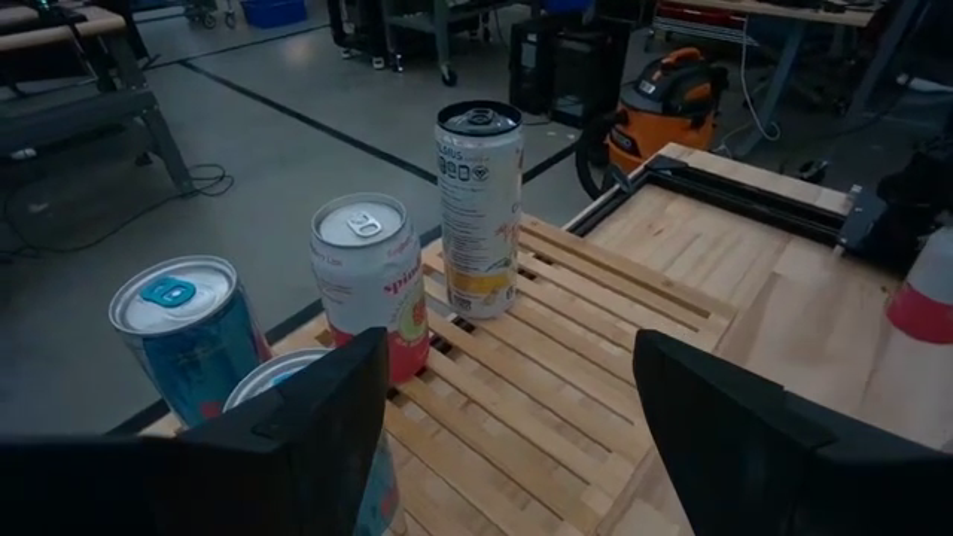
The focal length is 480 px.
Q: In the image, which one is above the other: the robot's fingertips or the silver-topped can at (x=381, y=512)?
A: In the image, the robot's fingertips are above the silver-topped can at (x=381, y=512).
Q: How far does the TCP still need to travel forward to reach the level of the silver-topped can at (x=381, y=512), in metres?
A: 0.07 metres forward.
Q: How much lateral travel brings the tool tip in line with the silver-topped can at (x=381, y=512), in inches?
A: Something like 2 inches left.
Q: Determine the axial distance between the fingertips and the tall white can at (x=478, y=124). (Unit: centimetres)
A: That'd be 22 centimetres.
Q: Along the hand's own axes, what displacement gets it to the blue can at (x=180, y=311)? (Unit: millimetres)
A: In the gripper's frame, the offset from the fingertips to the blue can at (x=180, y=311) is 138 millimetres left, 30 millimetres down and 89 millimetres forward.
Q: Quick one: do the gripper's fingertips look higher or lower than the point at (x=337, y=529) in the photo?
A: In the photo, the gripper's fingertips appear higher than the point at (x=337, y=529).
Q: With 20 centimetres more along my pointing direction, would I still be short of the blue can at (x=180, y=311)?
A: No.
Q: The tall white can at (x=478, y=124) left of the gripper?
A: Yes.
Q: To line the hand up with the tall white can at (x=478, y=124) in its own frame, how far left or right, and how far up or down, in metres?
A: It's 0.01 metres left and 0.04 metres up in the gripper's frame.
